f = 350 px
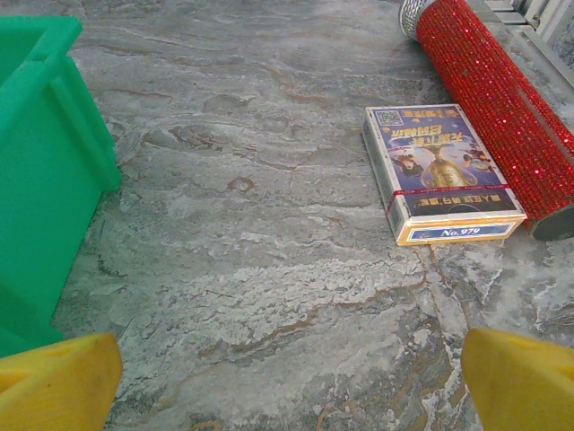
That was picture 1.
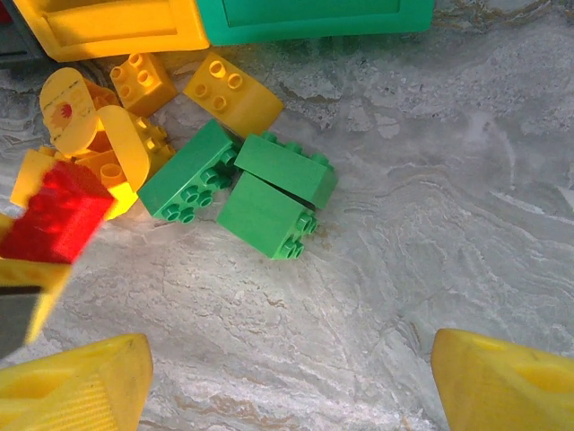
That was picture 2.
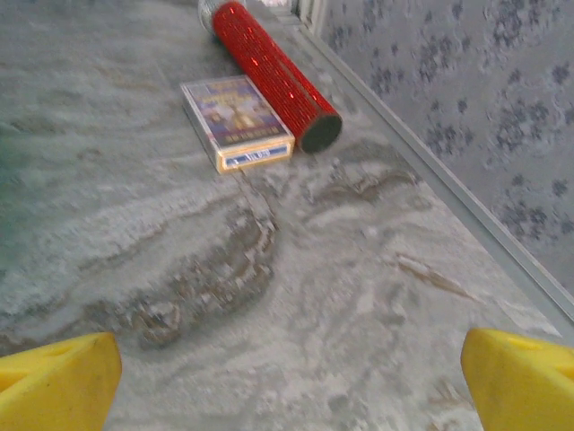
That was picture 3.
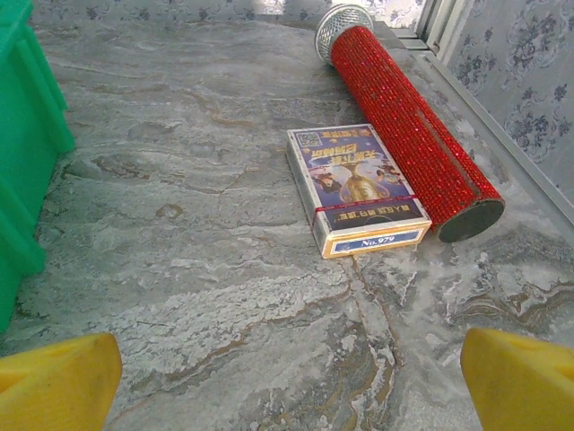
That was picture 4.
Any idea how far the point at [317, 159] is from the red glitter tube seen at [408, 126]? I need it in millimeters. 59 mm
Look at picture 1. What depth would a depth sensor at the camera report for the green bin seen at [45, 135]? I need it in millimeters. 136 mm
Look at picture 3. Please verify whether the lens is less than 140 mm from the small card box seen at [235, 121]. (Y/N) N
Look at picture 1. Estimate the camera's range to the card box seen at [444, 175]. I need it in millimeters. 180 mm
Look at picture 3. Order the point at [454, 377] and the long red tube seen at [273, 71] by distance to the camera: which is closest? the point at [454, 377]
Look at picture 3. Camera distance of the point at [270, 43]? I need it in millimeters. 300 mm
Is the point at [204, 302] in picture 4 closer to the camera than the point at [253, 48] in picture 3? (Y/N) Y
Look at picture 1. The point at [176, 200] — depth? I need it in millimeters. 193 mm
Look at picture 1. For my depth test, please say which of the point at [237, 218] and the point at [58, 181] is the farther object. the point at [237, 218]
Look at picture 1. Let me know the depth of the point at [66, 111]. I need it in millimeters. 145 mm
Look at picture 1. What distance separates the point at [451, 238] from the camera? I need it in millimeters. 174 mm
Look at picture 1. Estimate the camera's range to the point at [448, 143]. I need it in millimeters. 195 mm
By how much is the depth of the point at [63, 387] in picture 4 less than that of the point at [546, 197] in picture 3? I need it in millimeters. 213 mm
